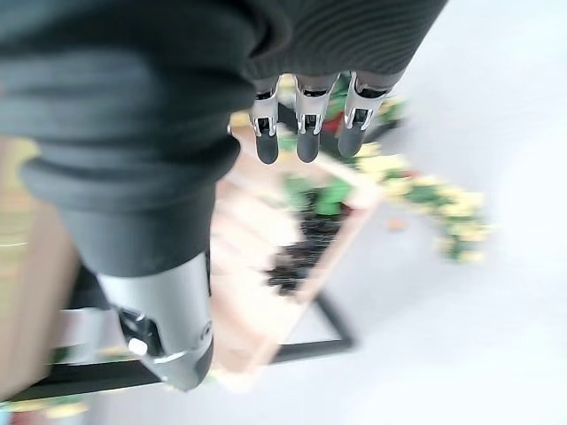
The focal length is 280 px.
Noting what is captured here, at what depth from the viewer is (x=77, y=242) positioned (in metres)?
0.068

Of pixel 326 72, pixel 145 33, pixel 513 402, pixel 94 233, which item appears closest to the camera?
pixel 145 33

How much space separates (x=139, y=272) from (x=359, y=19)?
0.273 ft

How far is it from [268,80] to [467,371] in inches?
30.26

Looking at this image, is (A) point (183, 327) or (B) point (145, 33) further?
(A) point (183, 327)

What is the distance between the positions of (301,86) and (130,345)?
140mm

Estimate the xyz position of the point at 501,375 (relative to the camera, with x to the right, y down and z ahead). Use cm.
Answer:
(48.8, 31.6, 58.6)

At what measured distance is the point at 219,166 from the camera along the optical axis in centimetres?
6.4

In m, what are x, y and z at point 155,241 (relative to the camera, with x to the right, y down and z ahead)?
(-0.027, 0.004, 0.066)

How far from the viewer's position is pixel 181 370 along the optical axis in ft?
0.311

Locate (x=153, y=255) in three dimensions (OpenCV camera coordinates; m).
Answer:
(-0.029, 0.007, 0.069)

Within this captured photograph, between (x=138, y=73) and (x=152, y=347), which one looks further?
(x=152, y=347)

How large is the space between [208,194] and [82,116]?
0.095 feet

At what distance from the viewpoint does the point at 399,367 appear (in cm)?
71.2

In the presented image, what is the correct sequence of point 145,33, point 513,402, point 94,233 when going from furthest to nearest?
1. point 513,402
2. point 94,233
3. point 145,33

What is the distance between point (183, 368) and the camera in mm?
94

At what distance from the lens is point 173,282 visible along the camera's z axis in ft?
0.246

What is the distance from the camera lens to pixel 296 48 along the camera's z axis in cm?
7.4

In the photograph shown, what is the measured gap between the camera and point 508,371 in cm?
58.1

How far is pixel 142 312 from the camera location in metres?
0.078

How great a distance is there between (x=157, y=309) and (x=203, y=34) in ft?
0.218

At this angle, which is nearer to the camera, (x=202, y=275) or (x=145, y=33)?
(x=145, y=33)

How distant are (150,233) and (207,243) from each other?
19 millimetres
